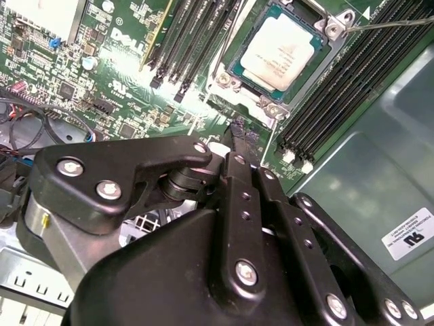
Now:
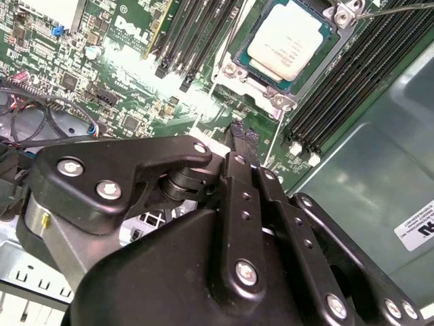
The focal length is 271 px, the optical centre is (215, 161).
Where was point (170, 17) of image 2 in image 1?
[164, 30]
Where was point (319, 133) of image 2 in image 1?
[312, 141]
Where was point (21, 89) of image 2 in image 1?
[19, 98]
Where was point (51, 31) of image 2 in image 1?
[48, 42]
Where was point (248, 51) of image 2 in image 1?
[241, 62]
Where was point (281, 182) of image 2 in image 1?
hidden
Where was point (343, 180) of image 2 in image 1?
[335, 188]
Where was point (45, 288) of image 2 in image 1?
[43, 293]
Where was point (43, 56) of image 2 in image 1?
[41, 66]
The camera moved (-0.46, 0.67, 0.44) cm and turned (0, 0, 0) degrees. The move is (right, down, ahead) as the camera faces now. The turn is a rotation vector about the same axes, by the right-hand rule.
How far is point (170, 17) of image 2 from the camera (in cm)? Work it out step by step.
In image 1: (164, 30)
Lens distortion: small
With the camera's turn undone = (164, 30) rotated by (0, 0, 0) degrees = (164, 30)
Shift in y = 30 − 17 = 13 px
Pixels from centre = 30 − 161 = -131 px
Depth = (focal length × move down − pixels from centre × move ahead) ÷ shift = (271 × 0.67 − (-131) × 0.44) ÷ 13 = (181.57 − (-57.64)) ÷ 13 = 239.21 ÷ 13 = 18.4 cm
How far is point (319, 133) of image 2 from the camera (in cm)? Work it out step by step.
In image 1: (312, 141)
Lens distortion: small
With the camera's turn undone = (312, 141) rotated by (0, 0, 0) degrees = (312, 141)
Shift in y = 141 − 133 = 8 px, too small to triangulate
Estimated depth ≈ 23.3 cm
